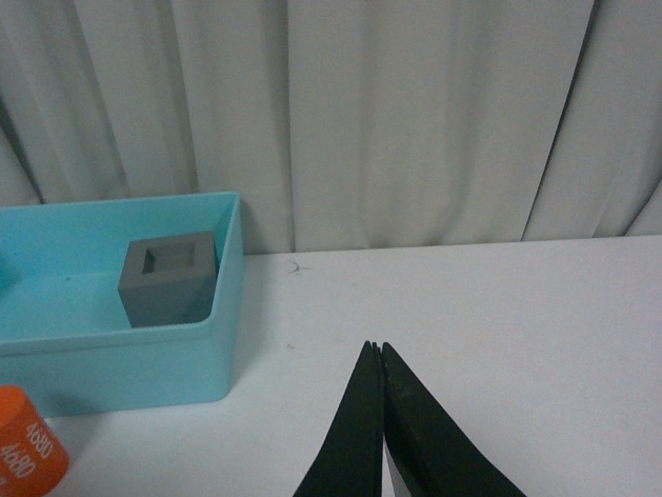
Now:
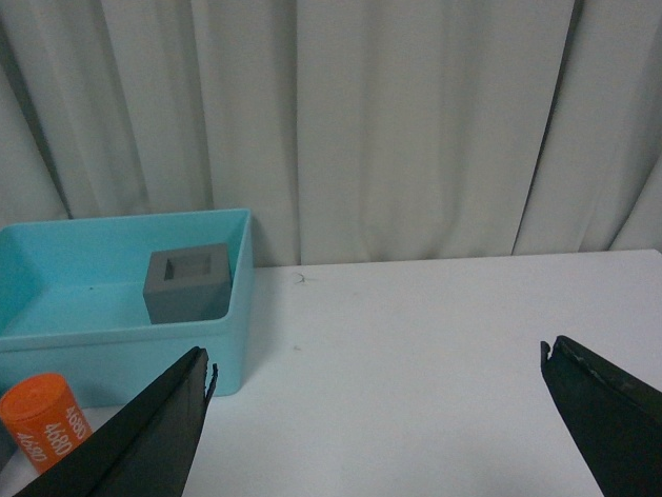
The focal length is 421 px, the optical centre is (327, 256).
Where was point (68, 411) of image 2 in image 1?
[29, 429]
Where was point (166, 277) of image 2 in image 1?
[145, 270]
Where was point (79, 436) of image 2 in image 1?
[44, 454]
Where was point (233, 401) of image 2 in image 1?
[219, 407]
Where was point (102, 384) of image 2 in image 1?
[73, 392]
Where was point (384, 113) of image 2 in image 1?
[387, 85]
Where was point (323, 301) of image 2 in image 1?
[319, 293]
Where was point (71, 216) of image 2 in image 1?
[42, 200]
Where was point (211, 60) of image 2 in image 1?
[190, 23]
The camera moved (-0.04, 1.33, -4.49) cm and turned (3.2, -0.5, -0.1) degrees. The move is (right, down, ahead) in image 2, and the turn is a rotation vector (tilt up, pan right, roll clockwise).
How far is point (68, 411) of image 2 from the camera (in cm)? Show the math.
Same point in image 1: (29, 429)
Lens distortion: small
Corrected for the turn = (29, 429) rotated by (-3.2, 0.5, 0.1) degrees = (27, 455)
Disparity in y = 455 − 411 = 44 px
Pixels from centre = 455 − 256 = 199 px
Depth = (focal length × move down − pixels from centre × move ahead) / disparity = (421 × 1.33 − 199 × (-4.49)) / 44 = (559.93 − (-893.51)) / 44 = 1453.44 / 44 = 33.0 cm
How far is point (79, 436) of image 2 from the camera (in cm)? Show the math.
Same point in image 1: (44, 454)
Lens distortion: small
Corrected for the turn = (44, 454) rotated by (-3.2, 0.5, 0.1) degrees = (41, 482)
Disparity in y = 482 − 436 = 46 px
Pixels from centre = 482 − 256 = 226 px
Depth = (focal length × move down − pixels from centre × move ahead) / disparity = (421 × 1.33 − 226 × (-4.49)) / 46 = (559.93 − (-1014.74)) / 46 = 1574.67 / 46 = 34.2 cm
